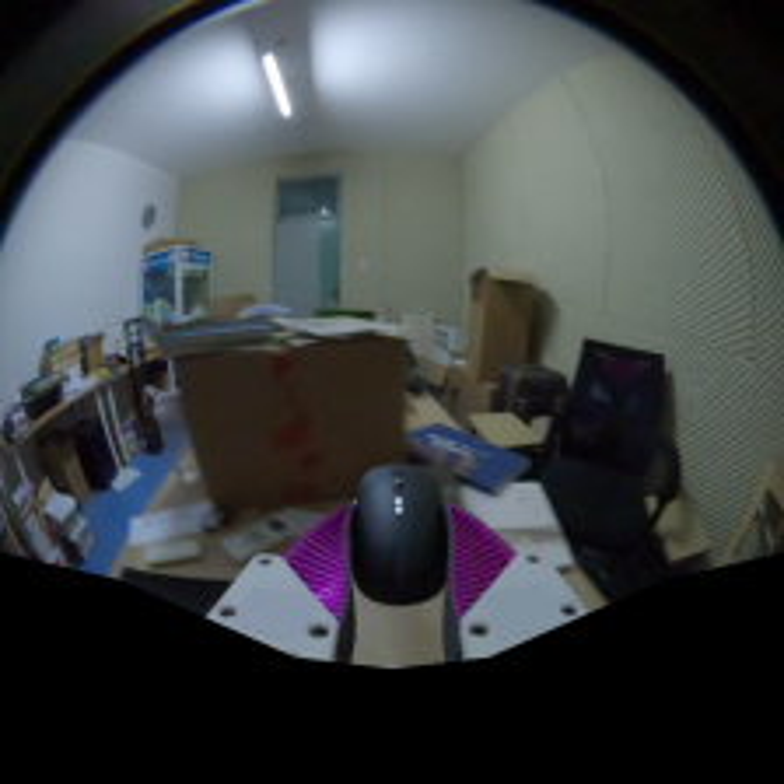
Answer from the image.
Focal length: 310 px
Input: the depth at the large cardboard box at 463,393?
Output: 249.4 centimetres
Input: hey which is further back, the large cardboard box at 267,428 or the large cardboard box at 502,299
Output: the large cardboard box at 502,299
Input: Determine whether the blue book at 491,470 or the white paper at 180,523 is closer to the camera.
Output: the white paper
